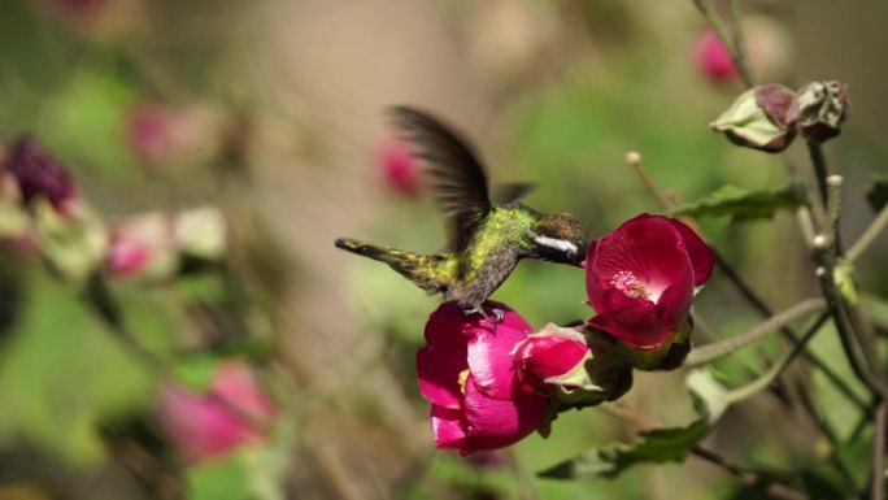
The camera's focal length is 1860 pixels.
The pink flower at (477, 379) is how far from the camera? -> 478 millimetres.
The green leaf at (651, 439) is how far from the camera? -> 493 millimetres.
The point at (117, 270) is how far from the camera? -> 713 millimetres.
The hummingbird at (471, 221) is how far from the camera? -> 524 millimetres.
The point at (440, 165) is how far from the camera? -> 506 millimetres.
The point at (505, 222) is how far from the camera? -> 522 millimetres.
